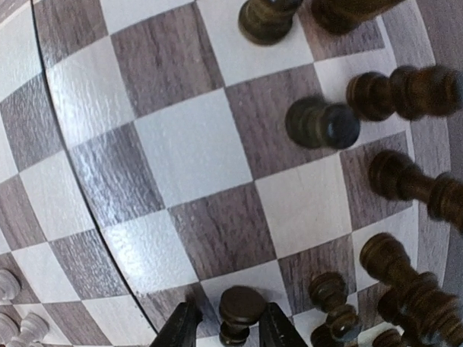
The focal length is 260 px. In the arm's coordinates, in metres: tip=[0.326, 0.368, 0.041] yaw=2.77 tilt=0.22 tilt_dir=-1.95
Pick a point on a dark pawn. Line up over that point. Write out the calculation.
Dark pawn: pixel (316, 124)
Going straight down, the gripper lands at: (227, 316)
Gap right in the image ≈ 0.021 m
Gap up in the image ≈ 0.073 m
Image right, in the arm's axes = (cos(yaw), sin(yaw)) = (cos(2.77), sin(2.77)) = (-0.932, 0.363)
Image up, in the arm's axes = (-sin(yaw), cos(yaw)) = (-0.363, -0.932)
Move = gap right × image right + gap up × image up = 0.021 × (-0.932, 0.363) + 0.073 × (-0.363, -0.932) = (-0.046, -0.060) m
New position = tip + move = (0.326, 0.368) + (-0.046, -0.060) = (0.280, 0.308) m
Distance to move = √((-0.046)² + (-0.060)²) = 0.076 m
Lined up before the move (within 0.02 m)? 0.076 ≥ 0.02, so no
